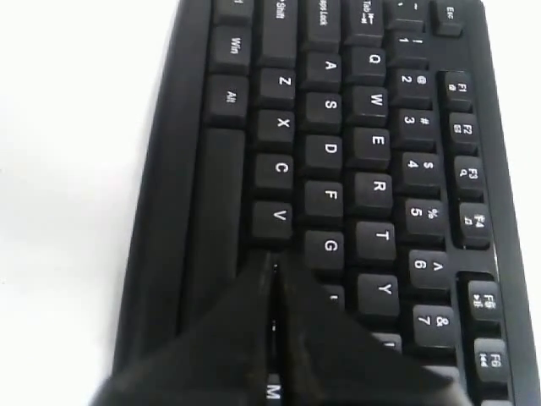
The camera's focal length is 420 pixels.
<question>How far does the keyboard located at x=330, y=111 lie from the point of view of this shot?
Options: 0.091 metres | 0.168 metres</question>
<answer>0.168 metres</answer>
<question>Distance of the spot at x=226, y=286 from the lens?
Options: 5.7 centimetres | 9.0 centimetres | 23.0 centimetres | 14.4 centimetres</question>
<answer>14.4 centimetres</answer>
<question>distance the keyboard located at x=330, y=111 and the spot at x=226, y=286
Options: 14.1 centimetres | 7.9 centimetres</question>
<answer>7.9 centimetres</answer>
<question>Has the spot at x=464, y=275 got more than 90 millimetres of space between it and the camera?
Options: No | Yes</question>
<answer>Yes</answer>
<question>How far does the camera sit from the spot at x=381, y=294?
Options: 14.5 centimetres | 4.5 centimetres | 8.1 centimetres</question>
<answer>14.5 centimetres</answer>
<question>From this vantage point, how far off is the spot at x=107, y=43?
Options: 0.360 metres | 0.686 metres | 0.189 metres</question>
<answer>0.189 metres</answer>
